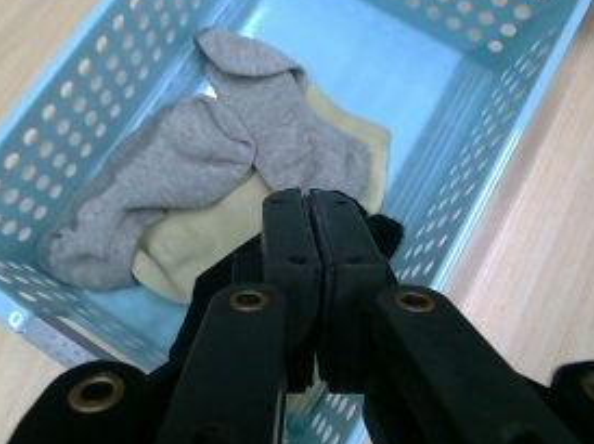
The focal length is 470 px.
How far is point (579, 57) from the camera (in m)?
0.329
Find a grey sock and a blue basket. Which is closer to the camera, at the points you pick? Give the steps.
Grey sock: pixel (178, 163), depth ≈ 29.3 cm
Blue basket: pixel (428, 46), depth ≈ 32.3 cm
Depths: 29.3 < 32.3
Closer to the camera: grey sock
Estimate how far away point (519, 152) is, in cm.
31.2
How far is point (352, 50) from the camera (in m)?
0.322
